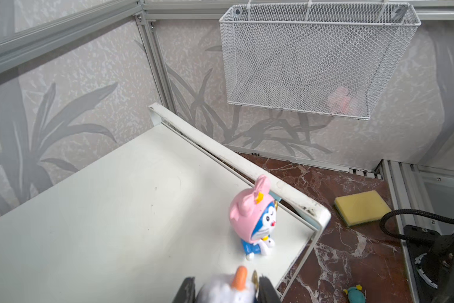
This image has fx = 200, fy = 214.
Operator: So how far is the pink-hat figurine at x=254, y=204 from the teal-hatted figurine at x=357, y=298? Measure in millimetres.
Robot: 416 millimetres
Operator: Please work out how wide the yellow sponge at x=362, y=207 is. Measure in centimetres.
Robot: 7.3 centimetres
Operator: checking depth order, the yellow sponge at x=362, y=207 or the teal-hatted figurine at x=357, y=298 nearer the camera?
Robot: the teal-hatted figurine
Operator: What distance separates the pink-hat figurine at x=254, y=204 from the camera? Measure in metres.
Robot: 0.106 metres
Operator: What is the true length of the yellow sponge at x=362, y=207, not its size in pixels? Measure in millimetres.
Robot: 123 millimetres
